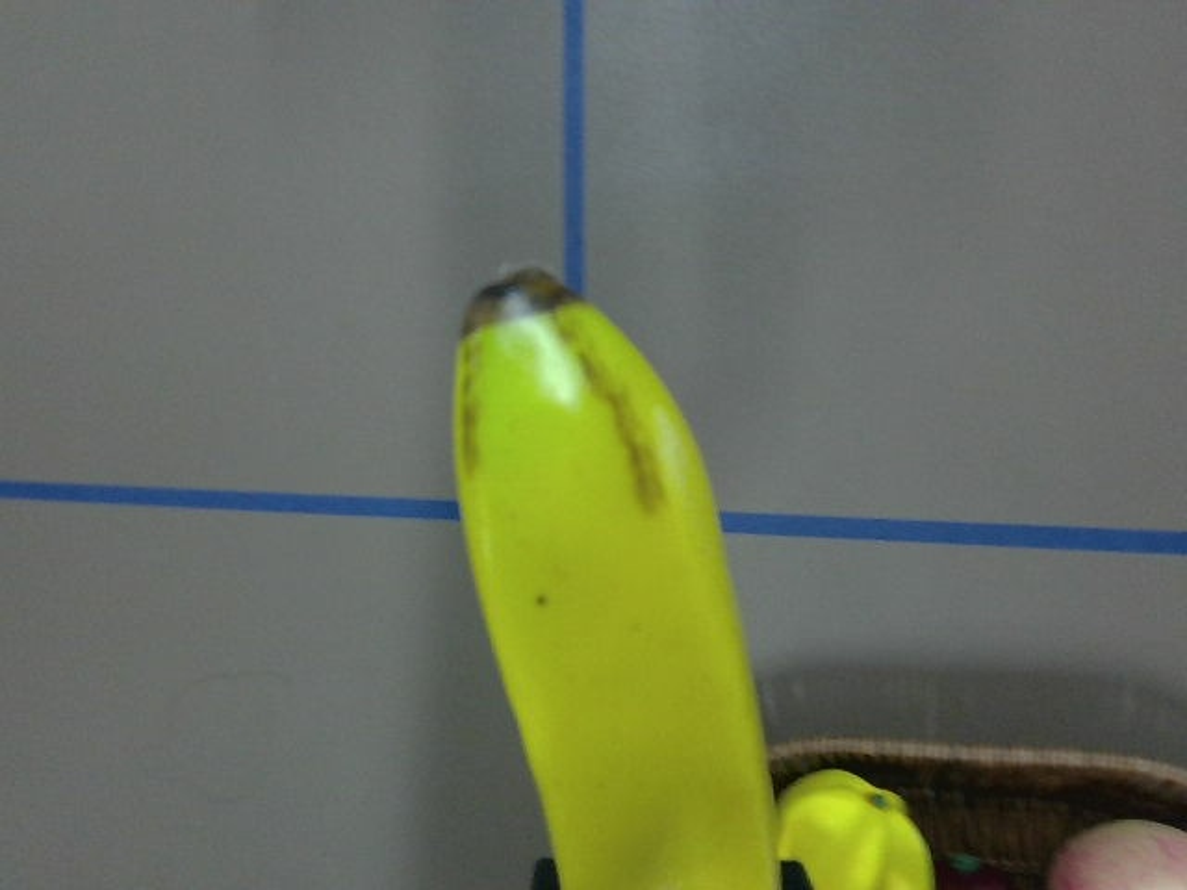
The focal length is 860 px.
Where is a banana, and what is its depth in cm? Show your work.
Location: (590, 527)
Edge pixels: (485, 614), (726, 562)
Size in pixels = √((726 - 485)² + (614 - 562)²) = 247 px
True size ≈ 3.5 cm
Distance = focal length · true size / size in pixels = 860 · 3.5 / 247 = 12.2 cm
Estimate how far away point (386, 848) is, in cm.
45.0
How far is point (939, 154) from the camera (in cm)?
38.6
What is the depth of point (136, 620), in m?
0.477
